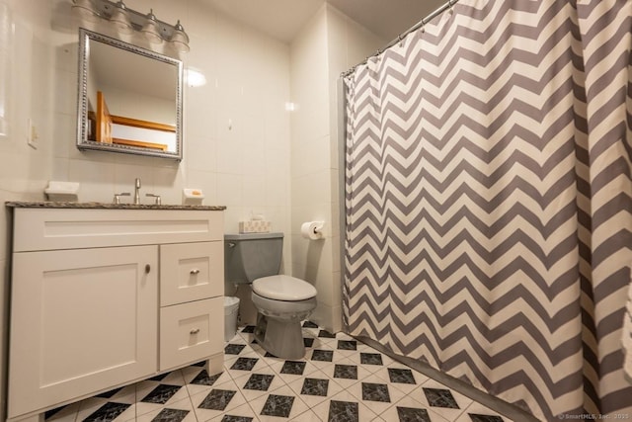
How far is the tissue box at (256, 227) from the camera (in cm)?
180.3
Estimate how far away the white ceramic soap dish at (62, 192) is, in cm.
121.1
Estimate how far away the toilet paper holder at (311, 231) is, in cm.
172.2
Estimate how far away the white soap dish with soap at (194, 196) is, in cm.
158.9
